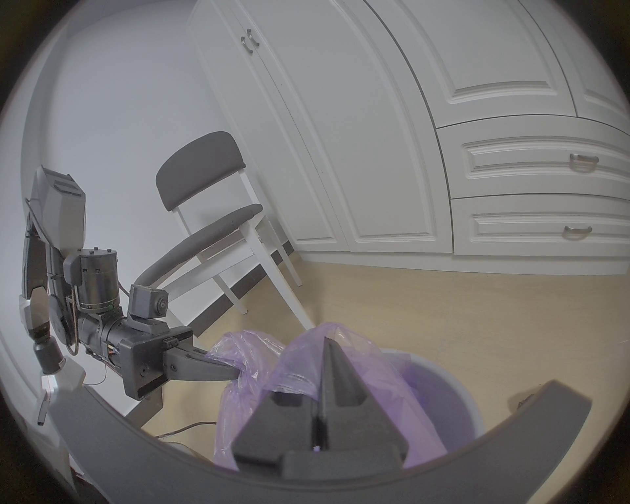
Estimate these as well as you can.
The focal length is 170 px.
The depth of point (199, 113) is 0.69 m.
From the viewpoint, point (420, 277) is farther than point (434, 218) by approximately 0.11 m.
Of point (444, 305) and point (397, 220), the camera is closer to point (444, 305).
